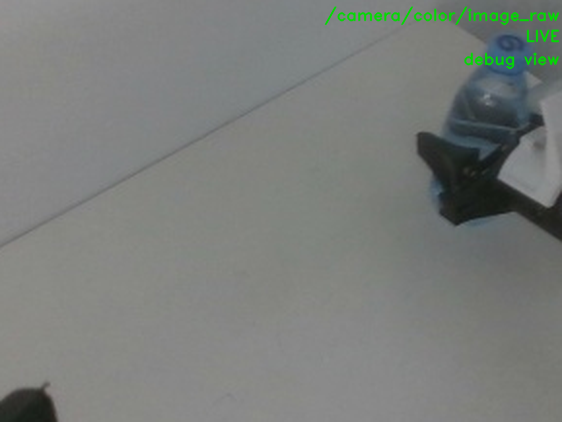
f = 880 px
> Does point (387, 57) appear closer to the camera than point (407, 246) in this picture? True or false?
False.
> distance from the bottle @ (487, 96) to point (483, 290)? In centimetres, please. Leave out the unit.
15.4
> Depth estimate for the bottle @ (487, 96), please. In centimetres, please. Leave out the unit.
64.4
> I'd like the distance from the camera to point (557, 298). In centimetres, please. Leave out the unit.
68.7
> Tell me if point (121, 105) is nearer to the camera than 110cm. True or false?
True.
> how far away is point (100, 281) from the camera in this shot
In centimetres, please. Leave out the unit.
67.9
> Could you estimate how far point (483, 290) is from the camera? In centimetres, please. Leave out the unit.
68.8
